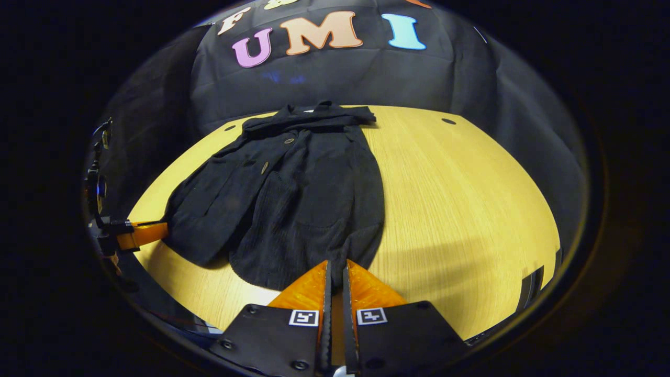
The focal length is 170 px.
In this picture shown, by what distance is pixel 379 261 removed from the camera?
0.507ft

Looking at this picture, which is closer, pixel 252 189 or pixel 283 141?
pixel 252 189

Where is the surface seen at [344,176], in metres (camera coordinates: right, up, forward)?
(0.017, 0.045, 0.240)

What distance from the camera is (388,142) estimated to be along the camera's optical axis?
1.040 feet

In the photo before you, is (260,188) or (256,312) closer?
(256,312)

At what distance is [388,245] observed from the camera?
0.542 feet

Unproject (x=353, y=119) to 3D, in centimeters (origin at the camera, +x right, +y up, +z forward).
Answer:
(4.8, 22.1, 34.8)

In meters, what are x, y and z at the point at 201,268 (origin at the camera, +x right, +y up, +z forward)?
(-0.167, -0.092, 0.157)

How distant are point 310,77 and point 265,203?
75.7 cm

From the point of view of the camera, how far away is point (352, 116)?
0.348m

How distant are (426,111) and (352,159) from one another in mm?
533

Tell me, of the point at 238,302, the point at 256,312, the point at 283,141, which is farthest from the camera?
the point at 283,141

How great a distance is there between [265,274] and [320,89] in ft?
2.714

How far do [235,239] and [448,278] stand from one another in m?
0.240

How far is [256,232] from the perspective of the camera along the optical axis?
183 millimetres

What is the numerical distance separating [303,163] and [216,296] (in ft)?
0.824

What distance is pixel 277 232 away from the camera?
0.594ft

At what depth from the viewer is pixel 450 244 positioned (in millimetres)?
153

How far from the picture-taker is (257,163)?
28.3 centimetres

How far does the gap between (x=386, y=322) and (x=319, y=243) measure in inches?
4.73

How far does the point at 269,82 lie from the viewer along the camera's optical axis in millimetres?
607

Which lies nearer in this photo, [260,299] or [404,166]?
[260,299]

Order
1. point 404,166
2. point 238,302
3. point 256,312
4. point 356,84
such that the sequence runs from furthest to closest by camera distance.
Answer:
1. point 356,84
2. point 404,166
3. point 238,302
4. point 256,312
